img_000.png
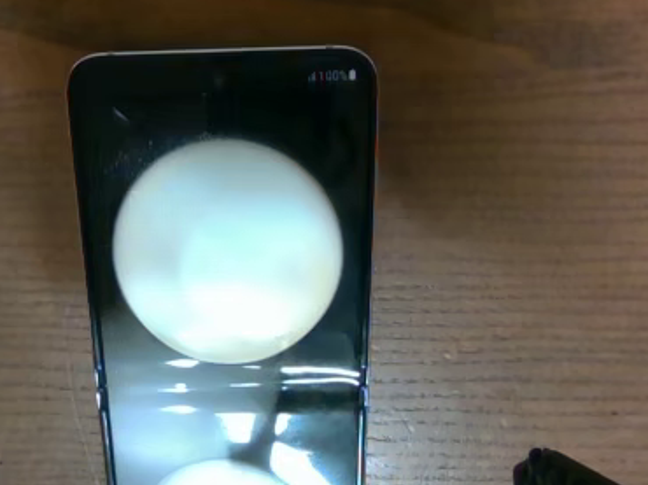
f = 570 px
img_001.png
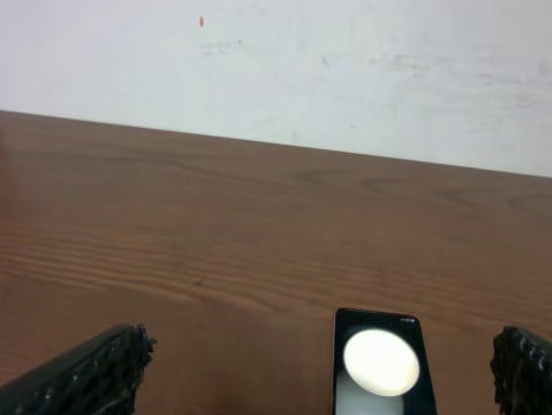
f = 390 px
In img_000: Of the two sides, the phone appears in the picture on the left.
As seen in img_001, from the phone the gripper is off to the left.
